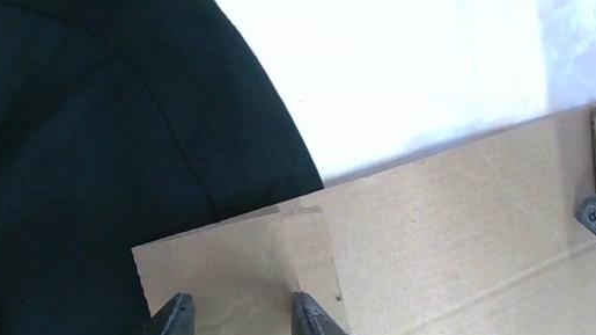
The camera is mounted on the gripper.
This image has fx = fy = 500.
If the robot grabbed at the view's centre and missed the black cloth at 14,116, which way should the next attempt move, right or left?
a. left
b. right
a.
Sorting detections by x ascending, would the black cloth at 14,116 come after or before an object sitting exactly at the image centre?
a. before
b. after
a.
